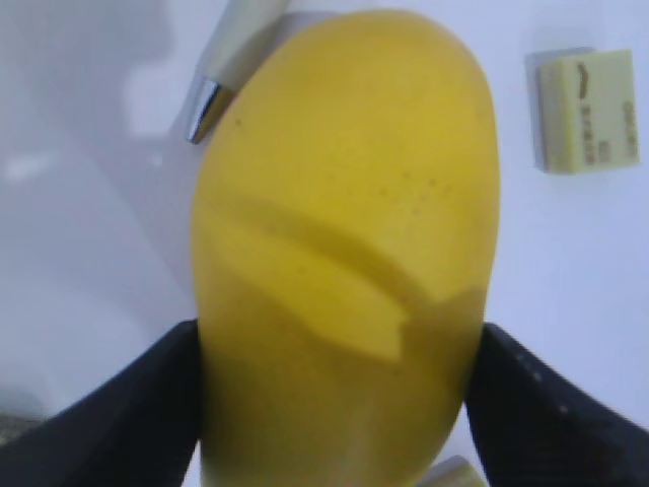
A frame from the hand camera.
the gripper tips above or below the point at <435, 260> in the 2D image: below
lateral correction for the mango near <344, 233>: 1 mm right
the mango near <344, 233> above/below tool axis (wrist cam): 42 mm up
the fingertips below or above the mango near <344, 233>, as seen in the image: below
